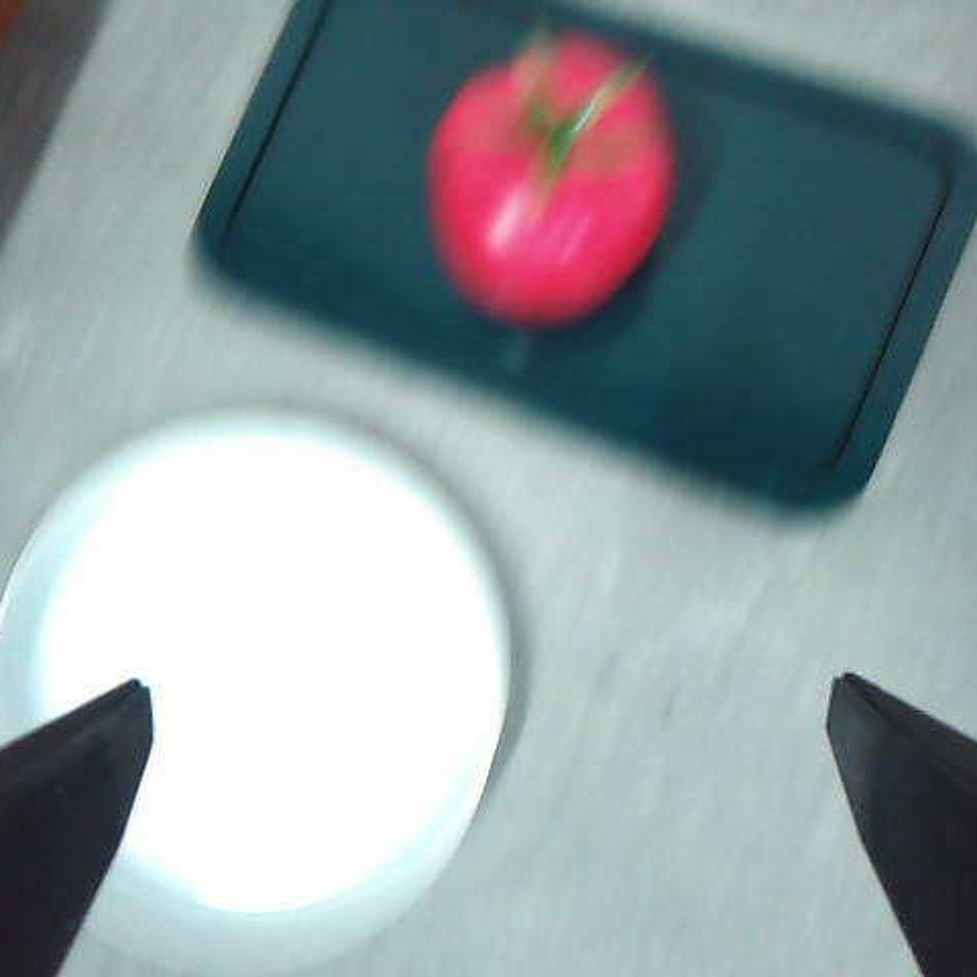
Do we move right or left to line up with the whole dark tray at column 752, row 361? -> right
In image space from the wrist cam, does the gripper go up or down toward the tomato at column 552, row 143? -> up
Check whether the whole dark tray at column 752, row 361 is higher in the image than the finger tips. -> yes
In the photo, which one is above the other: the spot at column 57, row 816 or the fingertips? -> the fingertips
